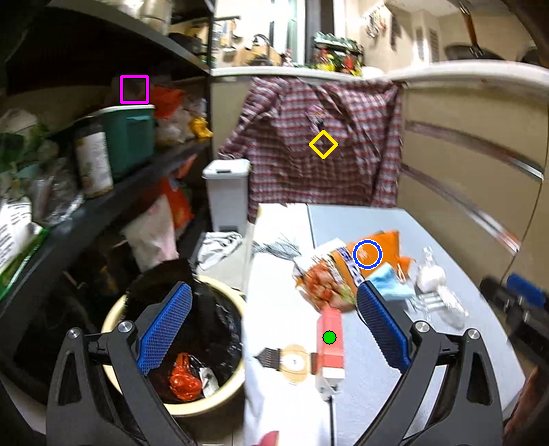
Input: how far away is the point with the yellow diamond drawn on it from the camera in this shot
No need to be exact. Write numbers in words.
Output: ninety-six centimetres
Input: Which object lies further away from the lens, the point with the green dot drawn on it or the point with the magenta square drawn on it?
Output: the point with the magenta square drawn on it
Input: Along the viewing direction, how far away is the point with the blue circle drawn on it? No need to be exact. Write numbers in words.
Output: thirty-four centimetres
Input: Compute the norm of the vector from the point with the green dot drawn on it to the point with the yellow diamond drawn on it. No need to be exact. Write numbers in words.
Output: ninety-one centimetres
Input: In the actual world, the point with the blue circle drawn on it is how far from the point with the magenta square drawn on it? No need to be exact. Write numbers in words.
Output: seventy-eight centimetres
